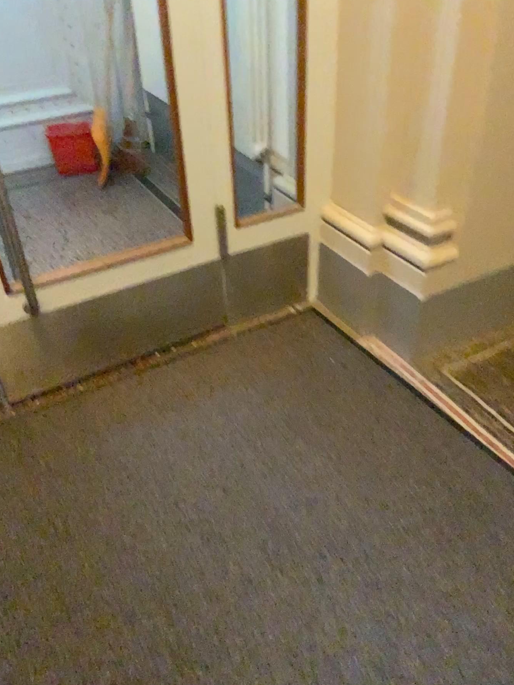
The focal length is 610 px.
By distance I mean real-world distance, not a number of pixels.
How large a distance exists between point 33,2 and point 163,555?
3.34 meters

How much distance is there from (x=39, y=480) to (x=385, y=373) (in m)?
1.18

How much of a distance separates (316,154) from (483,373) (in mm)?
976

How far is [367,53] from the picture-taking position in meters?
1.86

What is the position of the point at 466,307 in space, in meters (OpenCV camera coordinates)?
(0.77, -0.13, 2.24)

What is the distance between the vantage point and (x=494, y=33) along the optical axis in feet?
5.51

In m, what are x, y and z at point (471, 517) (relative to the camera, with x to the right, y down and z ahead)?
(0.58, 0.47, 1.66)

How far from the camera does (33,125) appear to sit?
148 inches

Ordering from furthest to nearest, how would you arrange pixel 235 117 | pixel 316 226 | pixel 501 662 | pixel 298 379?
1. pixel 235 117
2. pixel 316 226
3. pixel 298 379
4. pixel 501 662

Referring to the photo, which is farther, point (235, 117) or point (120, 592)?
point (235, 117)

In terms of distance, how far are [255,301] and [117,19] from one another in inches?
91.9

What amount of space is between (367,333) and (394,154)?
2.18 ft

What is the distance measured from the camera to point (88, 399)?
2.11 meters

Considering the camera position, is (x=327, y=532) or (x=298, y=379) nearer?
(x=327, y=532)

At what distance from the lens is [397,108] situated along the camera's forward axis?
1.91m

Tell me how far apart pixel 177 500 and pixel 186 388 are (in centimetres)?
48

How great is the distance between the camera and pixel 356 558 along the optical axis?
1572 millimetres

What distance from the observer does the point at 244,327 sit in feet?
7.74

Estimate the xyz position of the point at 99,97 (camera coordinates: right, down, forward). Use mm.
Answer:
(-1014, -1585, 3912)

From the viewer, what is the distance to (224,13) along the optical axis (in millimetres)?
2429

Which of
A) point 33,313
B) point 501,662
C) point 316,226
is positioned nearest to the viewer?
point 501,662

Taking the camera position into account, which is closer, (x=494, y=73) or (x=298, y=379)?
(x=494, y=73)

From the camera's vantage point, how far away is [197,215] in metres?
2.07
